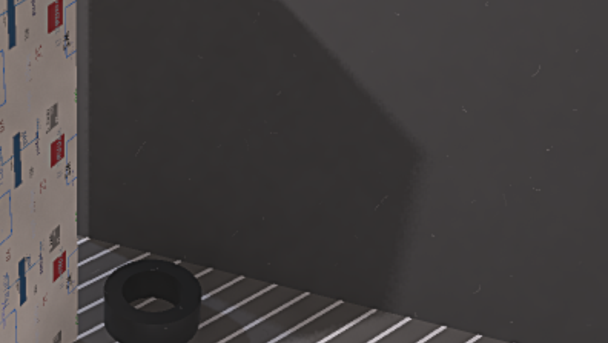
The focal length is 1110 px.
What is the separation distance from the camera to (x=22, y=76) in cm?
42.8

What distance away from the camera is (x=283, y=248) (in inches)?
23.41

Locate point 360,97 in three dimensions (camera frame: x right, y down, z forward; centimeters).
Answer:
(2.6, -3.5, 53.5)

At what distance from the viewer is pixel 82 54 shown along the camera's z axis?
0.56m

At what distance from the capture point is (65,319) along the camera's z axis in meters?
0.54

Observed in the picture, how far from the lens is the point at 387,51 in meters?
0.52

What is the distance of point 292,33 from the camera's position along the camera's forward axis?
0.52 metres

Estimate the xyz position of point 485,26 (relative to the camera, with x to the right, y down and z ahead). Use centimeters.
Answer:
(7.9, -6.4, 50.2)

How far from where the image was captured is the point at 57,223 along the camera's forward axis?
49.6 centimetres

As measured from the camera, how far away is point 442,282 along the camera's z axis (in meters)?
0.58

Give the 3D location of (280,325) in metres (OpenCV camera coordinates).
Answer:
(-0.013, 0.080, 0.583)

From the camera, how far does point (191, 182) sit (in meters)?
0.58
